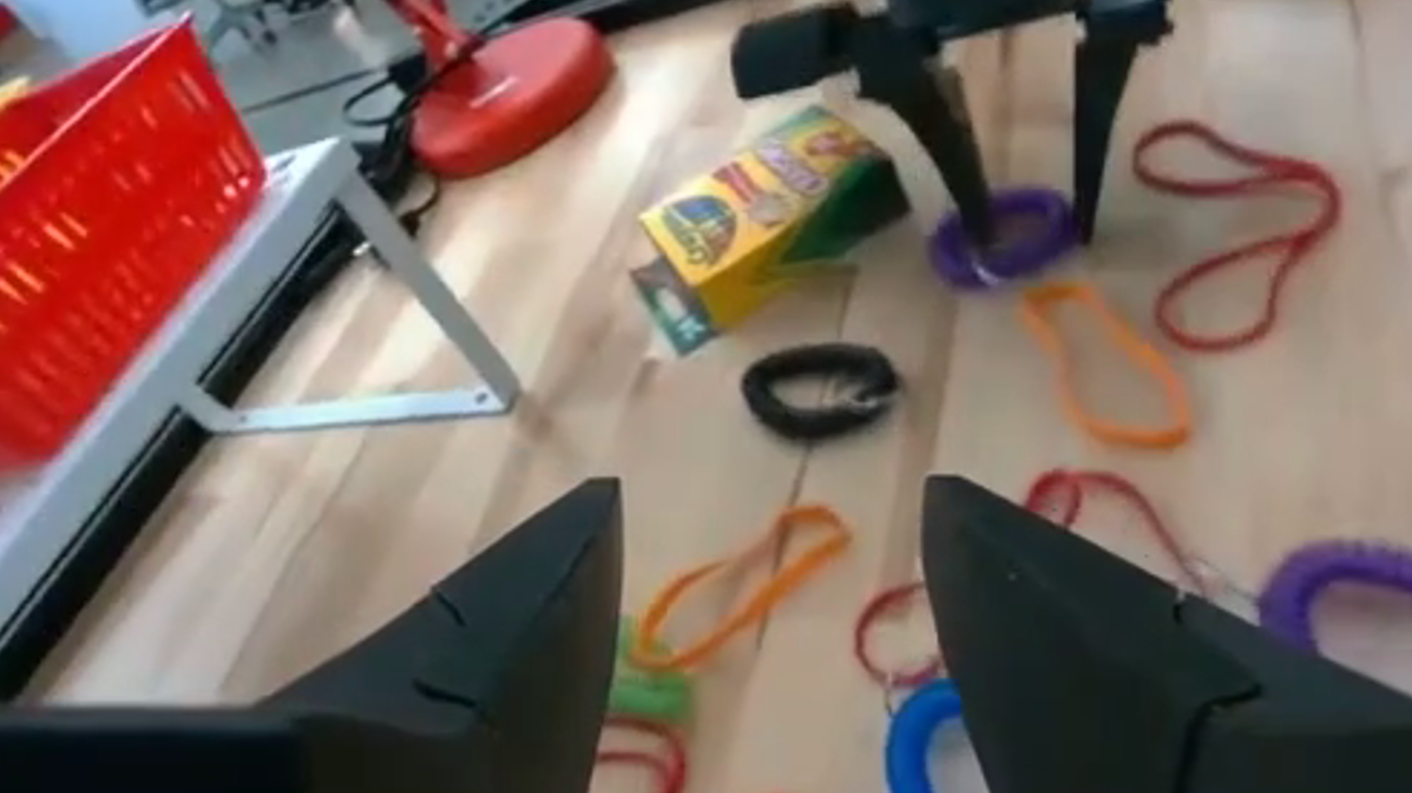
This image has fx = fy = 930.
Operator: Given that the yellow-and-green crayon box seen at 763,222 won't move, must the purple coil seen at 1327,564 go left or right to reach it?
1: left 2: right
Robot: 1: left
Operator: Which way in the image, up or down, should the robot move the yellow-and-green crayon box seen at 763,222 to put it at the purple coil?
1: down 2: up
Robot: 1: down
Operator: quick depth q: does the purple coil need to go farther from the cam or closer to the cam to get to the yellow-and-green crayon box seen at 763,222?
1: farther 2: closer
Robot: 1: farther
